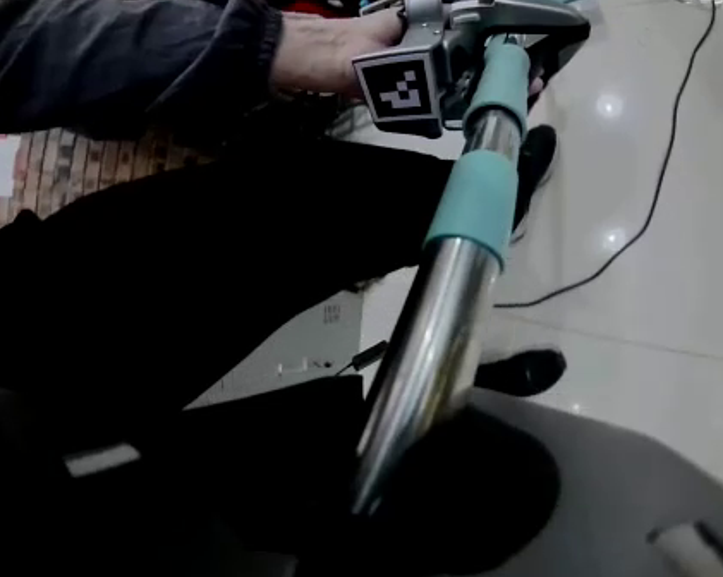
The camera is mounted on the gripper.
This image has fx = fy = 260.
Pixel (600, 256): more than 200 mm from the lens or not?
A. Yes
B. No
A.
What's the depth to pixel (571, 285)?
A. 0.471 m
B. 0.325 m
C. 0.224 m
A.
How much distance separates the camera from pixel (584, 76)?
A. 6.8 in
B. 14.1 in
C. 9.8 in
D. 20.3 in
B.
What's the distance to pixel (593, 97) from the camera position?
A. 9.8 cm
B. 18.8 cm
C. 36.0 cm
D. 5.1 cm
C.
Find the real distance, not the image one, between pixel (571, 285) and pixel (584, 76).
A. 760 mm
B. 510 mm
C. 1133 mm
B.
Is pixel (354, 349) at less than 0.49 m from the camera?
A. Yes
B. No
B.
